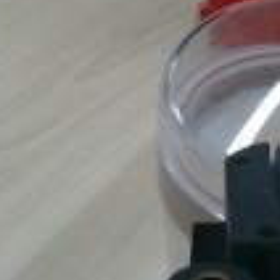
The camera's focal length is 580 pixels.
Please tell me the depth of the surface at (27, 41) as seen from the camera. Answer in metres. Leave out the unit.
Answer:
0.368
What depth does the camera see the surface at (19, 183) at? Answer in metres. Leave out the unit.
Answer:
0.278
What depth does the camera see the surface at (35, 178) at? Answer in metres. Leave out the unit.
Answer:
0.280
